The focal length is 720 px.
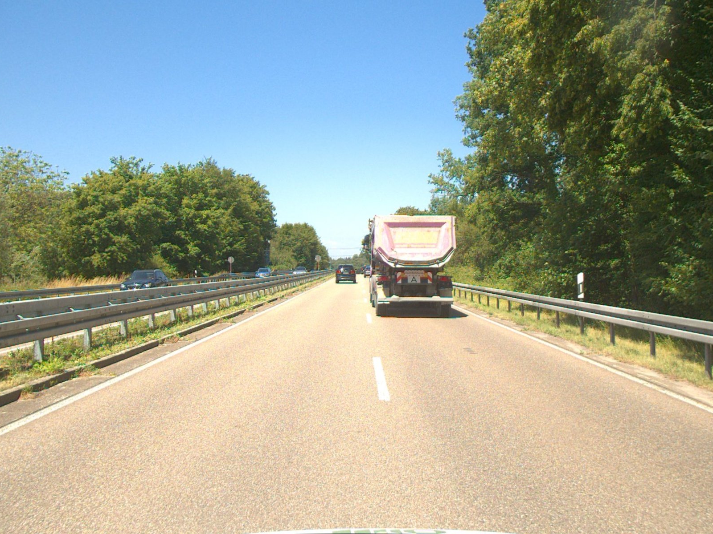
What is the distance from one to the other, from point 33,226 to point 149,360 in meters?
38.9

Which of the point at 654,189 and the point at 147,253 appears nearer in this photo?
the point at 654,189

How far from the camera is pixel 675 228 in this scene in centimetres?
1694

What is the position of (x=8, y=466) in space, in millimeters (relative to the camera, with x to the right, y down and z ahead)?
(-2718, 1488, 5612)

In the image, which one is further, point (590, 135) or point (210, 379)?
point (590, 135)

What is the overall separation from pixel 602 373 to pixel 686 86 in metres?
5.53

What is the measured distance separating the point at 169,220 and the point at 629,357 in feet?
206

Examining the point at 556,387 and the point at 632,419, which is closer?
the point at 632,419

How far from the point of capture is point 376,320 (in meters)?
21.3

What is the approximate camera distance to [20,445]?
6.23 meters

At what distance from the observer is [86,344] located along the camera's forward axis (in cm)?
1343

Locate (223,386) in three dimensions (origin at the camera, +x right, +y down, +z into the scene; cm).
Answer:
(-174, 148, 938)

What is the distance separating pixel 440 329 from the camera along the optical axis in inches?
729

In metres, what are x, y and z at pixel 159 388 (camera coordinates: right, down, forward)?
(-2.50, 1.48, 9.16)

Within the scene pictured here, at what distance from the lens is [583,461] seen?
5.96 meters

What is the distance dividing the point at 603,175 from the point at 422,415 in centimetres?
1884

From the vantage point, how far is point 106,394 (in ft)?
28.5

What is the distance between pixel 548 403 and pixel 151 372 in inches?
226

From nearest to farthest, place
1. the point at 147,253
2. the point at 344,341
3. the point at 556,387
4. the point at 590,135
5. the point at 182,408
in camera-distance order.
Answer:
the point at 182,408 → the point at 556,387 → the point at 344,341 → the point at 590,135 → the point at 147,253

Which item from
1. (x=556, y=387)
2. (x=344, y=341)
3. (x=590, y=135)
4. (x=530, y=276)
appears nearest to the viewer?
(x=556, y=387)

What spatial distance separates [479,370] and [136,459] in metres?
6.26

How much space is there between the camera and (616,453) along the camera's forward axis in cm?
604

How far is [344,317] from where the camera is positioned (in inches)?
895
